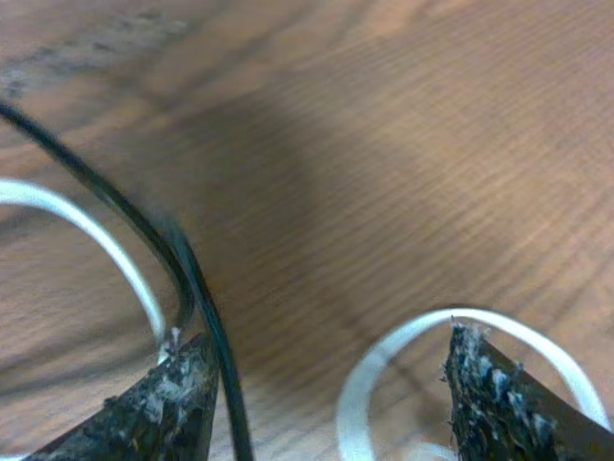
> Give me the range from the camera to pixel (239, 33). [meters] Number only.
0.197
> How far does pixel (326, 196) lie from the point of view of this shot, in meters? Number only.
0.184
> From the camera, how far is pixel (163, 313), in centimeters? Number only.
16.6
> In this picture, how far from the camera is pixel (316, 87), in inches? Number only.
7.7
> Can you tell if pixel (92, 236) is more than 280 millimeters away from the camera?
no
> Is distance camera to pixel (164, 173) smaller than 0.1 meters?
no
